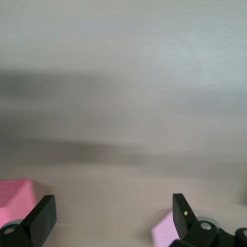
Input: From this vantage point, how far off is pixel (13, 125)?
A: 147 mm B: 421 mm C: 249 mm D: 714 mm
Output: C
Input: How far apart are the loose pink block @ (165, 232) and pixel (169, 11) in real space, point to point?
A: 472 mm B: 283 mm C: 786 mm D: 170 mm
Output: B
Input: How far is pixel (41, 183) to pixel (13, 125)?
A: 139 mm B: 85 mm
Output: B
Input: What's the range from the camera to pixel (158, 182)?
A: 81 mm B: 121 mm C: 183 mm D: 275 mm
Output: D
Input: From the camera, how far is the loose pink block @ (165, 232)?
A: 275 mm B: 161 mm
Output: A
